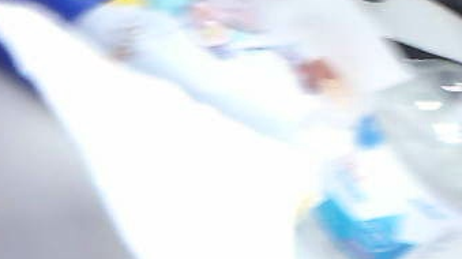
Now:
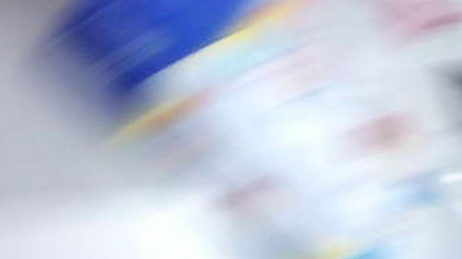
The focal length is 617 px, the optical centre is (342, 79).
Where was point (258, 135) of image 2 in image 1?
[198, 78]
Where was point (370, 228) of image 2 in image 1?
[333, 171]
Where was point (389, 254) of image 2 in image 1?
[357, 196]
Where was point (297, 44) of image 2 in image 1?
out of view
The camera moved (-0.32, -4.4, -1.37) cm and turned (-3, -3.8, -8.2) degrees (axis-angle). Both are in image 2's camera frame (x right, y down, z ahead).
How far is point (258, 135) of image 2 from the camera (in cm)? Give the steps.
Match in image 1: (198, 78)
Lens distortion: small
With the camera's turn undone = (198, 78) rotated by (3, 3.8, 8.2) degrees = (244, 29)
Parallax in y = 29 - 135 = -106 px
Pixels from centre = 29 - 79 = -50 px
Depth = (focal length × move down - pixels from centre × move ahead) / parallax = (617 × (-4.4) - (-50) × (-1.37)) / (-106) = (-2714.8 - 68.5) / (-106) = -2783.3 / (-106) = 26.3 cm
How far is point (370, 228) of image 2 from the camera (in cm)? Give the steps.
Match in image 1: (333, 171)
Lens distortion: small
With the camera's turn undone = (333, 171) rotated by (3, 3.8, 8.2) degrees = (363, 139)
Parallax in y = 139 - 228 = -89 px
Pixels from centre = 139 - 79 = 60 px
Depth = (focal length × move down - pixels from centre × move ahead) / parallax = (617 × (-4.4) - 60 × (-1.37)) / (-89) = (-2714.8 - (-82.2)) / (-89) = -2632.6 / (-89) = 29.6 cm
